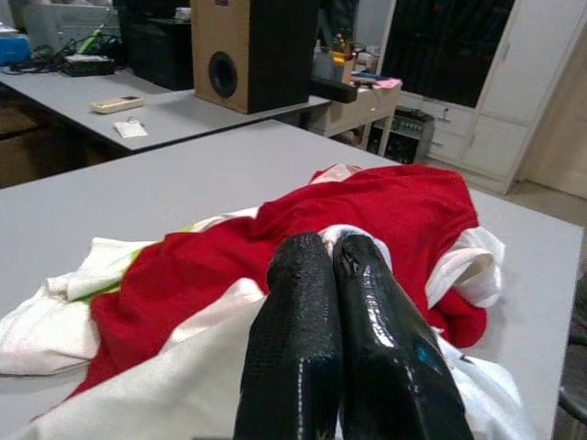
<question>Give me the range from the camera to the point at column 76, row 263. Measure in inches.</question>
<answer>16.7 in.</answer>
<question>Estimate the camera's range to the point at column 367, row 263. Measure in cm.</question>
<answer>7.6 cm.</answer>
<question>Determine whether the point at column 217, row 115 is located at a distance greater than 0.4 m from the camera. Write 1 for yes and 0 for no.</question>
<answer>1</answer>
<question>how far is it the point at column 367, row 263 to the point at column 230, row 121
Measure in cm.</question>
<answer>87.3 cm.</answer>
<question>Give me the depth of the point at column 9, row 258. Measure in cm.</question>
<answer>42.2 cm.</answer>
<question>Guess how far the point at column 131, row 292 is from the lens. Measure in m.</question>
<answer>0.318 m.</answer>
